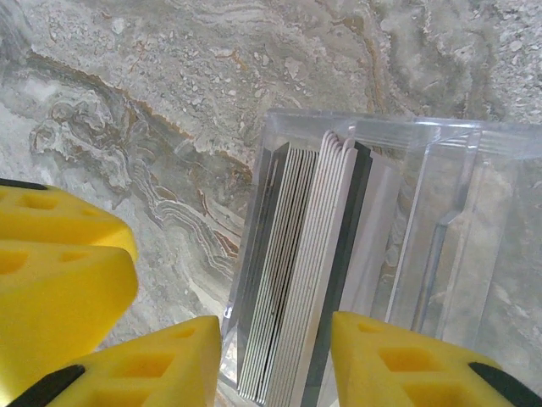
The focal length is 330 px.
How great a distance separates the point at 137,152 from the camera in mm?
201

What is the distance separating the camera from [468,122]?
5.29 inches

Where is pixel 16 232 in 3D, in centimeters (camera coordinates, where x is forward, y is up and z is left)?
(9.2, -0.8, 7.2)

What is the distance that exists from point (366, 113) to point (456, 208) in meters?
0.056

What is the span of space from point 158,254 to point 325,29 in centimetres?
15.1

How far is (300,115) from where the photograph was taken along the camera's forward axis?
0.532ft

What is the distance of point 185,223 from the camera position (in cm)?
18.7

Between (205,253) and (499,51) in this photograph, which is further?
(205,253)

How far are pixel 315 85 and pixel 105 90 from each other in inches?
5.53

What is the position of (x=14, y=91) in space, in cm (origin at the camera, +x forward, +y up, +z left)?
(24.9, 8.5, 19.5)

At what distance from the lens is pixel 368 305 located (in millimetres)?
147

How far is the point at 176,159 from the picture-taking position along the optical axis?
0.190 metres

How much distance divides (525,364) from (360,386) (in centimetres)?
10.2

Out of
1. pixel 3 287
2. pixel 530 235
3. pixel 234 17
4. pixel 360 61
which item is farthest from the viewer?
pixel 234 17

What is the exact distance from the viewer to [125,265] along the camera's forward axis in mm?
89

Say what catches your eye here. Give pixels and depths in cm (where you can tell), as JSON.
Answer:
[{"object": "credit cards", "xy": [291, 280]}, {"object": "clear case", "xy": [457, 247]}, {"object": "marbled bench", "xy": [152, 92], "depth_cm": 19.8}]

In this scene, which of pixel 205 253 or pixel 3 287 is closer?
pixel 3 287

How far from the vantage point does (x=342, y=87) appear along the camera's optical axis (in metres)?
0.154
